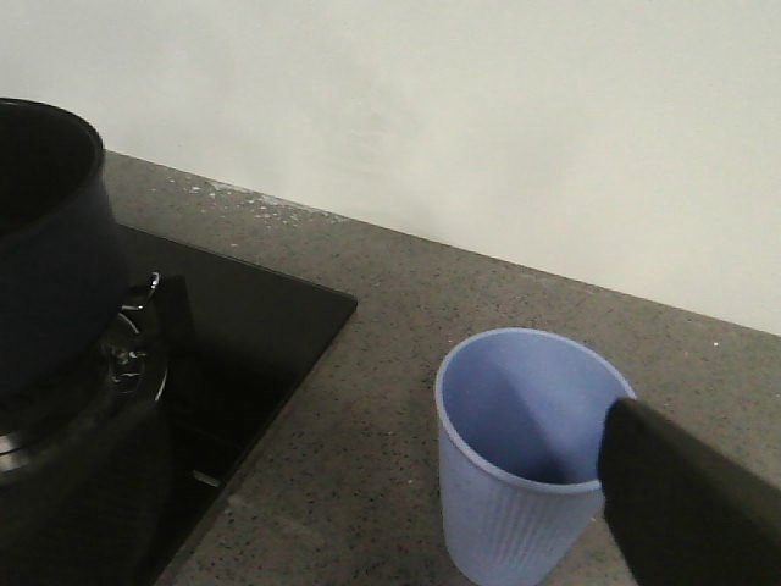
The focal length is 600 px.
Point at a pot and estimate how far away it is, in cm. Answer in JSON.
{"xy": [64, 265], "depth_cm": 27.1}
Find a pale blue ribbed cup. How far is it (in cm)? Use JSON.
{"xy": [525, 396], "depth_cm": 28.9}
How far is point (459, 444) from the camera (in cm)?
22.4
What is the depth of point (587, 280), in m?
0.479
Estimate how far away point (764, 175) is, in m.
0.380
